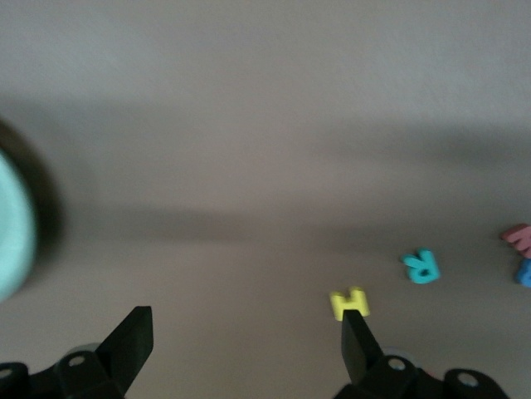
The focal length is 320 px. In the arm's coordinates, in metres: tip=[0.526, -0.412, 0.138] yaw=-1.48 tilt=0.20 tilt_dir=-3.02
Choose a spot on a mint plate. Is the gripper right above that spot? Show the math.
Mint plate: at (12, 232)
Spot straight below the gripper: (255, 224)
Error right in the image: about -0.221 m
Error up in the image: about 0.003 m
Image right, in the arm's axes = (cos(yaw), sin(yaw)) = (cos(-1.48), sin(-1.48)) = (0.091, -0.996)
Image up, in the arm's axes = (-sin(yaw), cos(yaw)) = (0.996, 0.091)
Move = error right * image right + error up * image up = -0.221 * (0.091, -0.996) + 0.003 * (0.996, 0.091) = (-0.017, 0.220) m
Goal = tip + move = (0.526, -0.412) + (-0.017, 0.220) = (0.509, -0.192) m
Distance to move = sqrt((-0.017)^2 + 0.220^2) = 0.221 m
Lined up (within 0.02 m)? 0.221 >= 0.02, so no
